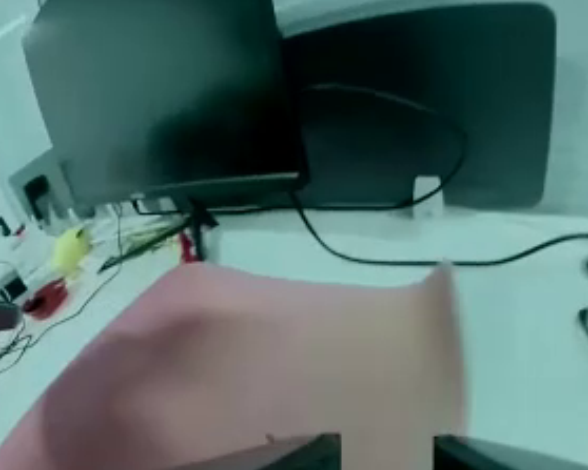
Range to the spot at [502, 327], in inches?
8.7 in.
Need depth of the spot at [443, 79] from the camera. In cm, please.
31.8 cm.
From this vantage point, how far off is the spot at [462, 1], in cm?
29.9 cm.
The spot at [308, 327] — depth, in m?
0.298 m.
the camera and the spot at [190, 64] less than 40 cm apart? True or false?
True.
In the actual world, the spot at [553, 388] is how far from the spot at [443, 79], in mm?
330 mm.
